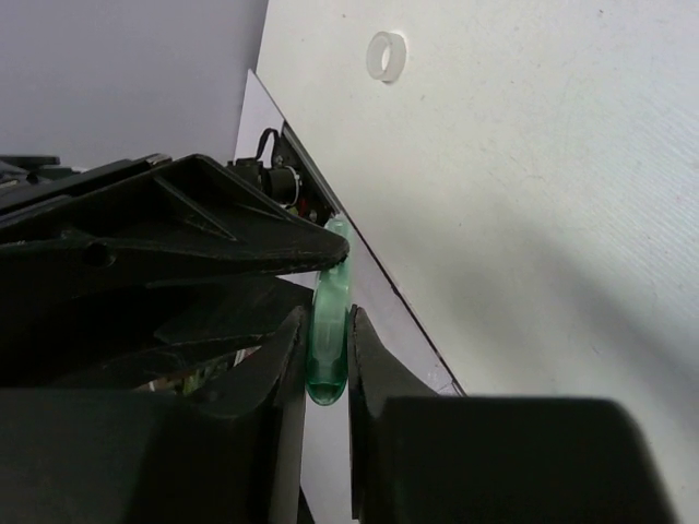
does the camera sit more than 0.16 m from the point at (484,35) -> yep
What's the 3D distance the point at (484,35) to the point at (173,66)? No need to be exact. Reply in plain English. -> It's about 0.62 m.
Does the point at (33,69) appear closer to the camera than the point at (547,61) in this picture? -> nope
